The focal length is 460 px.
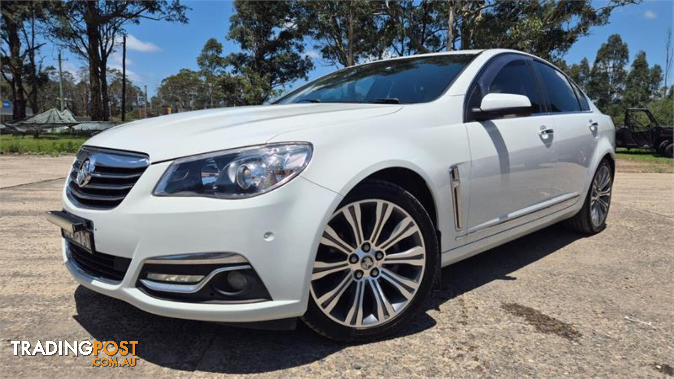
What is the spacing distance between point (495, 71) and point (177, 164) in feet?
7.37

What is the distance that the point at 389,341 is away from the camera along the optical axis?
7.59 feet

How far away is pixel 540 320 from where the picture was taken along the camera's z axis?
2561 mm

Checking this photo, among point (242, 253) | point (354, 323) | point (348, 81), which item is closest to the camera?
point (242, 253)

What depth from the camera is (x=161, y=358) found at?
6.97 ft

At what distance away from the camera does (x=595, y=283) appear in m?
3.15

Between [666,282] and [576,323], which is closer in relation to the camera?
[576,323]

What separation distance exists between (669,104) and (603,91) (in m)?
28.4

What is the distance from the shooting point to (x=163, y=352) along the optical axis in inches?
85.4

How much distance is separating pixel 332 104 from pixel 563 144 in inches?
72.7

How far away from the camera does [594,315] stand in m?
2.63

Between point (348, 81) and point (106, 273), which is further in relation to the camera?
point (348, 81)

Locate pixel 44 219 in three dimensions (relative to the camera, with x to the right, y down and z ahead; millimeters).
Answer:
(-3100, 323, 4906)

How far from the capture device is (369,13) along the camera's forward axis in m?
22.0

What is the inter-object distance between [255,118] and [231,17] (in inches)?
1226

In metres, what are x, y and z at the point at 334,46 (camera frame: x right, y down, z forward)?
(-0.12, -8.31, 26.77)

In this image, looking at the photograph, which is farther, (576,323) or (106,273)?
(576,323)

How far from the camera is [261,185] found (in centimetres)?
189

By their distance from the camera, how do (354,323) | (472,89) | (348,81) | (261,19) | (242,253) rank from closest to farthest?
(242,253) < (354,323) < (472,89) < (348,81) < (261,19)

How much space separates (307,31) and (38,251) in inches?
1043

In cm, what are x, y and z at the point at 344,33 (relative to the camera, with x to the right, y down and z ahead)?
(44, -857, 2539)

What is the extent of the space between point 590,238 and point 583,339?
7.65 feet

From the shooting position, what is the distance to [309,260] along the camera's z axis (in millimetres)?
1962
